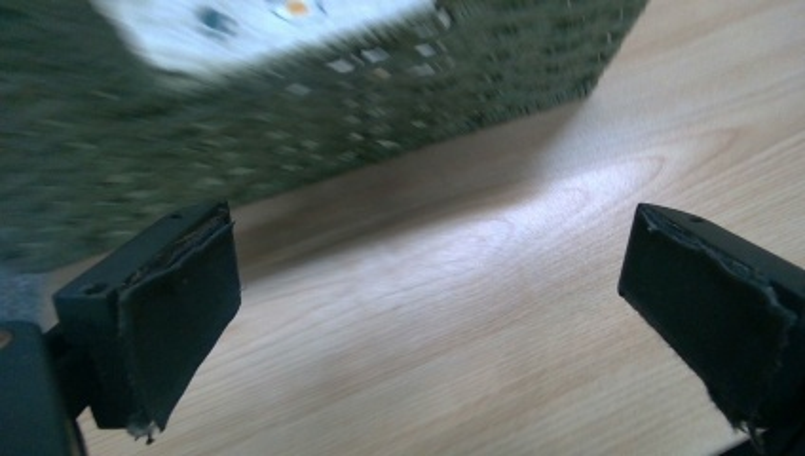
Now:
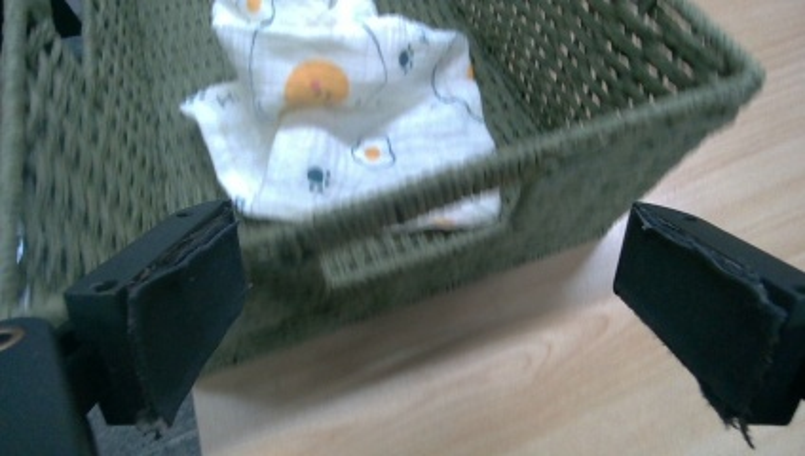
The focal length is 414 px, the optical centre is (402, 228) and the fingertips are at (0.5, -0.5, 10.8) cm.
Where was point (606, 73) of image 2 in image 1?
out of view
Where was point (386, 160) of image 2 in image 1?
[315, 15]
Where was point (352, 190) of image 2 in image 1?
[267, 45]
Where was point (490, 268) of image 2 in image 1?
[437, 135]
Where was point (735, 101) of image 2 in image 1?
out of view
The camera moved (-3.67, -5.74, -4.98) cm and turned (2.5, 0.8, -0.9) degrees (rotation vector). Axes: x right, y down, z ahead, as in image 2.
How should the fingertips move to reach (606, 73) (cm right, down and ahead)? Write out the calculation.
In image 1: out of view, so can't triangulate
Depth by eye ≈ 21.8 cm
Right of the camera = (x - centre x) * depth / focal length = (606 - 402) * 21.8 / 414 = 10.7 cm
Down from the camera = (y - centre y) * depth / focal length = (73 - 228) * 21.8 / 414 = -8.2 cm
From the fingertips = (right, down, depth) - fingertips = (10.7, -8.2, 21.8) - (0.5, -0.5, 10.8) = (10.2, -7.7, 11.0) cm
Between the fingers? no
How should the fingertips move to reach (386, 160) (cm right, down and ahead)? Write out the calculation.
In image 1: (315, 15)
Lens distortion: small
With the camera's turn undone = (315, 15) rotated by (-2.5, -0.8, 0.9) degrees = (314, 35)
Shift in y = 35 - 160 = -125 px
Pixels from centre = 35 - 228 = -193 px
Depth = (focal length * move down - pixels from centre * move ahead) / shift = (414 * (-5.74) - (-193) * (-4.98)) / (-125) = (-2376.36 - 961.14) / (-125) = -3337.5 / (-125) = 26.7 cm
Right of the camera = (x - centre x) * depth / focal length = (386 - 402) * 26.7 / 414 = -1.0 cm
Down from the camera = (y - centre y) * depth / focal length = (160 - 228) * 26.7 / 414 = -4.4 cm
From the fingertips = (right, down, depth) - fingertips = (-1.0, -4.4, 26.7) - (0.5, -0.5, 10.8) = (-1.5, -3.9, 15.9) cm
Between the fingers? no
